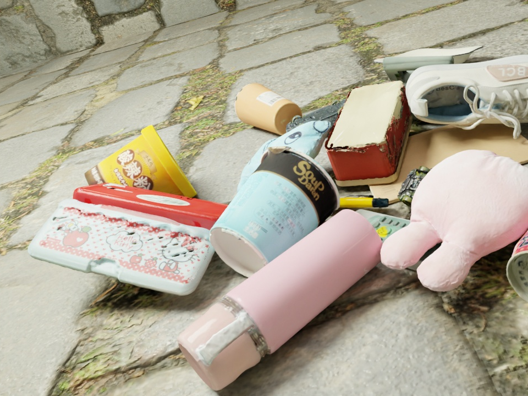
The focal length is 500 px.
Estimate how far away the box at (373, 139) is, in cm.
67.7
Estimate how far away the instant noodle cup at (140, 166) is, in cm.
72.1
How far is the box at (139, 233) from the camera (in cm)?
58.3
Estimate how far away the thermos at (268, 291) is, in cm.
45.0
